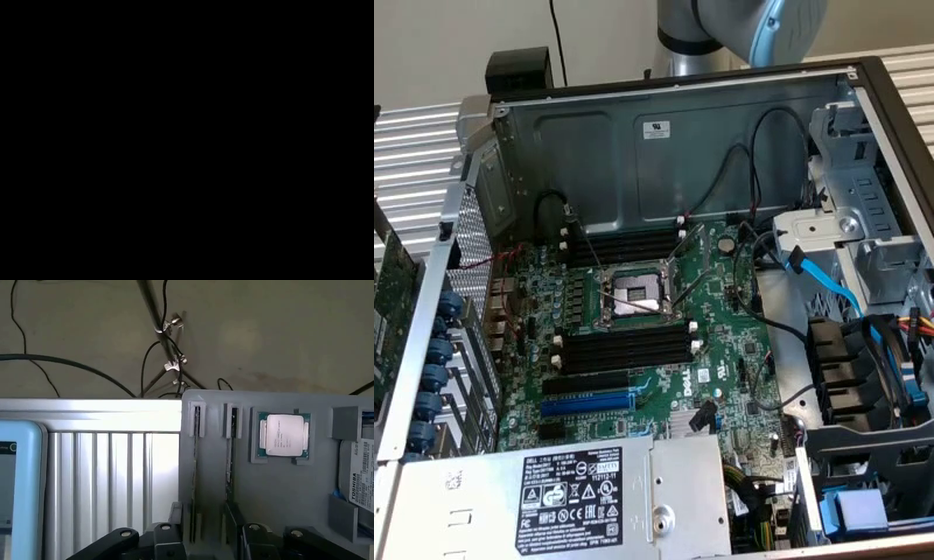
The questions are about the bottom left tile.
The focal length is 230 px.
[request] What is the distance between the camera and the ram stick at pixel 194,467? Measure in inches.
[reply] 9.2
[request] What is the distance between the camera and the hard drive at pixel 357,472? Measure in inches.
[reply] 8.3
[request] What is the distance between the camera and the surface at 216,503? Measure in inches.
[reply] 9.7
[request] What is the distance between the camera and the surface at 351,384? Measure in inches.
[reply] 43.1
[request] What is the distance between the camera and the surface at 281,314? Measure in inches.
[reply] 43.7
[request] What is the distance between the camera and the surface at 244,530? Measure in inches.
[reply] 3.9
